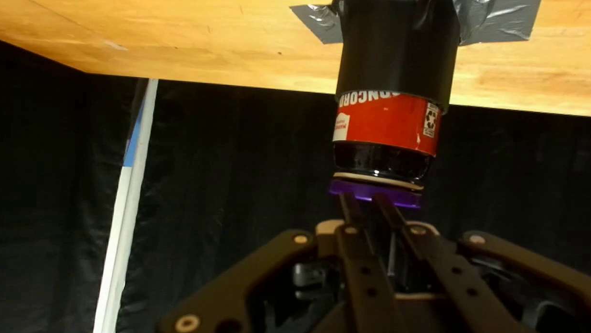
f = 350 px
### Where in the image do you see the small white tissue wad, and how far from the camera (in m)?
No small white tissue wad in view, so I can't say.

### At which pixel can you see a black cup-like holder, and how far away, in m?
<396, 49>, 0.220 metres

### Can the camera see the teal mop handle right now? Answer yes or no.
No

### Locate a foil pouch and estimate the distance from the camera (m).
There isn't a foil pouch in this view.

